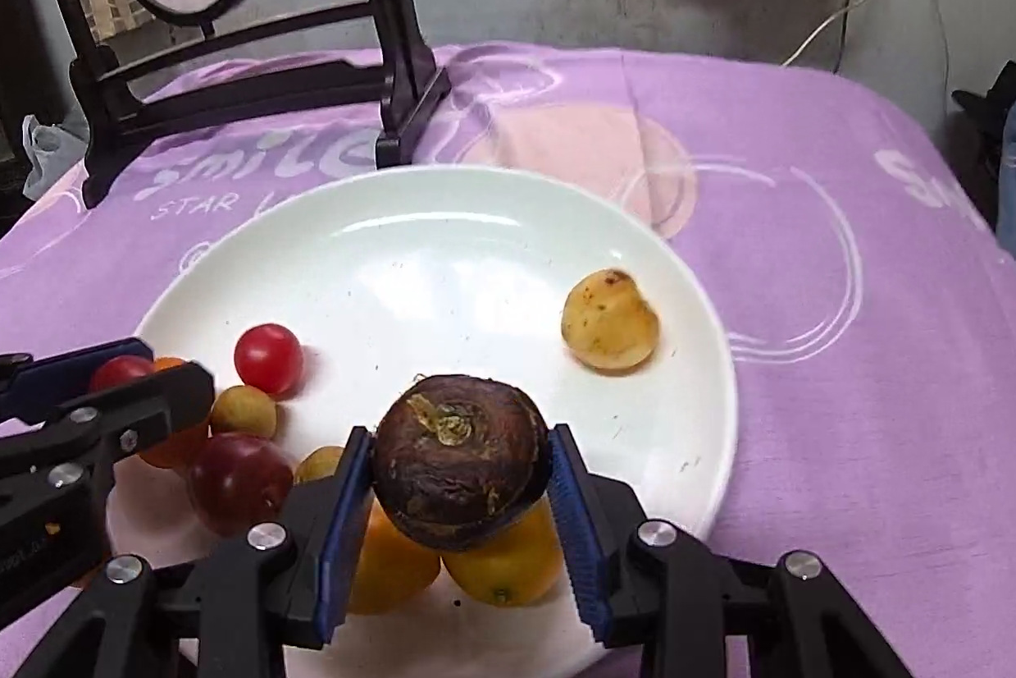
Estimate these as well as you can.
Q: In a mirrored, selfie-style preview of this shot, which way from the dark chestnut-like fruit at (463, 459) is the red tomato at (267, 351): left or right?
A: right
Q: If depth keying removed only the more distant of the red tomato at (267, 351) and the dark chestnut-like fruit at (463, 459), would the dark chestnut-like fruit at (463, 459) disappear from the picture?
A: no
Q: Would the red tomato at (267, 351) survive a crop that discards the left half of the image?
A: no
Q: Going from the top of the image toward the bottom, which do you get to later: the red tomato at (267, 351) or the dark chestnut-like fruit at (463, 459)?
A: the dark chestnut-like fruit
